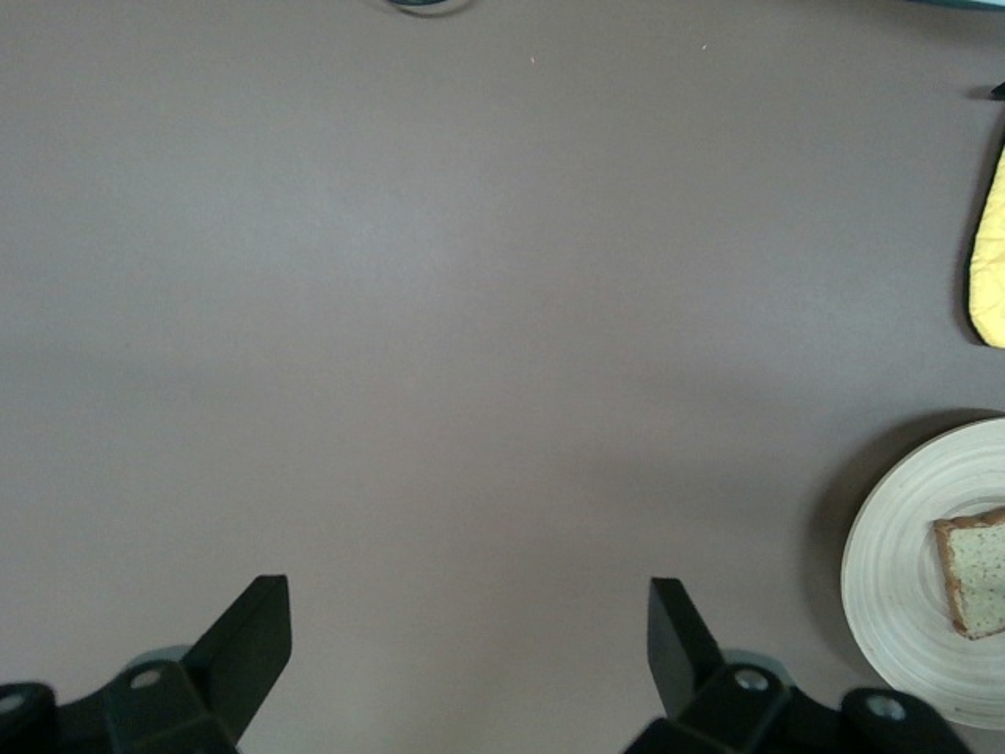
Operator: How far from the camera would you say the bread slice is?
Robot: 0.566 metres
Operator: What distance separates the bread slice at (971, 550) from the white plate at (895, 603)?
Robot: 0.085 metres
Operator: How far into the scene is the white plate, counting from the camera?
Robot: 0.575 metres
